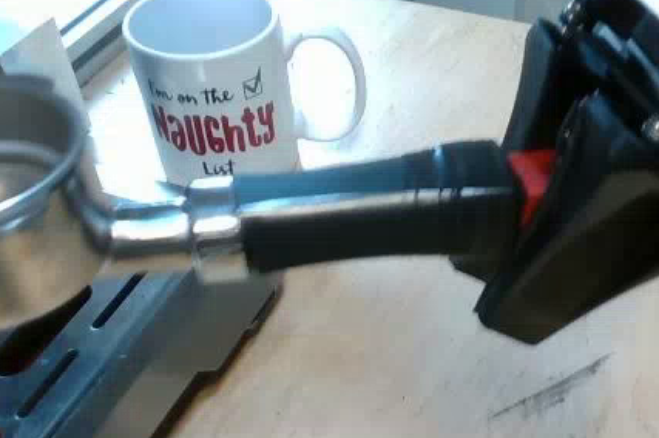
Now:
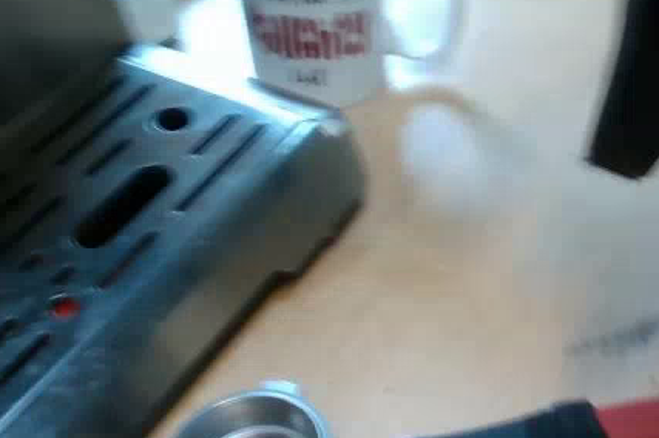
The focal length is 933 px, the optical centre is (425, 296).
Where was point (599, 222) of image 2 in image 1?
hidden
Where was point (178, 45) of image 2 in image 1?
hidden
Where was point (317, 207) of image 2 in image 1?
[235, 304]
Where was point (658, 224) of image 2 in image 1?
hidden
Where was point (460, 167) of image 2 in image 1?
hidden
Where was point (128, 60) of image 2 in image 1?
hidden
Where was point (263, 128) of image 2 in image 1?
hidden
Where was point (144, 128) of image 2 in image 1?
hidden
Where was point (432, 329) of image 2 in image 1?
[358, 410]
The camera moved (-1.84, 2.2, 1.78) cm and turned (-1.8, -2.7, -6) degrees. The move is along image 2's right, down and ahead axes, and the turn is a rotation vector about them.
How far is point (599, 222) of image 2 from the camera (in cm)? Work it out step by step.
Same point in image 1: hidden, so can't triangulate
Depth ≈ 46.6 cm
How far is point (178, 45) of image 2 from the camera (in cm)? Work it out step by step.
Same point in image 1: hidden, so can't triangulate
Depth ≈ 56.7 cm
